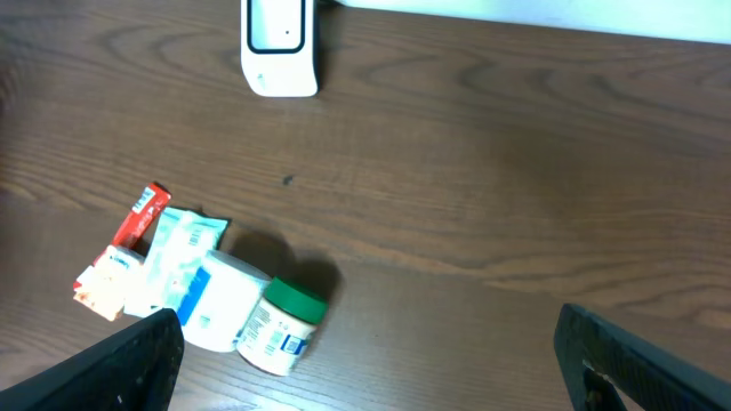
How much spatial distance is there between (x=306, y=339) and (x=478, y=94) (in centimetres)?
36.3

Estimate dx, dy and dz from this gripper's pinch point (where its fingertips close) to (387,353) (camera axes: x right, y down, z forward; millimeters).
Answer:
(29, 132, 318)

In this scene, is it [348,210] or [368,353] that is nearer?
[368,353]

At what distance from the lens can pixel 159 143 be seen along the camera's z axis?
50.2 centimetres

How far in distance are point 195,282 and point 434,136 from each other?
323mm

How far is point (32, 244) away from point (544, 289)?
2.106ft

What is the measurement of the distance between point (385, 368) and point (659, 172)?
0.39 m

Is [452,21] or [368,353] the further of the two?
[452,21]

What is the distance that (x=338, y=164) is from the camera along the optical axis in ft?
1.55

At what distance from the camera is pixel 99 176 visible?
1.632ft

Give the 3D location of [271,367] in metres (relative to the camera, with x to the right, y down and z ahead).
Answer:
(-0.089, 0.160, 0.362)

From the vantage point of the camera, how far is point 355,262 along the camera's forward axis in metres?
0.44

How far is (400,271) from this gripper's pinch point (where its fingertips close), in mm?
345

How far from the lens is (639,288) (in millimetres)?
407

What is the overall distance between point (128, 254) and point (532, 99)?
0.53m

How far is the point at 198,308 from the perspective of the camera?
36.7cm

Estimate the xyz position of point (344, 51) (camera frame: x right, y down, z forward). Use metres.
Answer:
(-0.024, -0.210, 0.511)

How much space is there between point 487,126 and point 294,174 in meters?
0.25

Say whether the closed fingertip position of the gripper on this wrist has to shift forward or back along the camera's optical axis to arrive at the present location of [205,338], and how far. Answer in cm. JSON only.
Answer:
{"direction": "forward", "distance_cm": 27.1}

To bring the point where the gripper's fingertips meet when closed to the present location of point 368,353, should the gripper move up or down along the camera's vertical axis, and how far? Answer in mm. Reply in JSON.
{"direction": "down", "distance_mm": 133}

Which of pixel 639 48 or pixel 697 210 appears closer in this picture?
pixel 697 210

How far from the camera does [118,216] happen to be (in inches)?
18.93

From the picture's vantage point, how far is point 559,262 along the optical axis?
0.42 m

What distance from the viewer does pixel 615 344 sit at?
7.7 cm

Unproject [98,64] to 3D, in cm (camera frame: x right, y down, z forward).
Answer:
(-39.0, -20.6, 54.3)
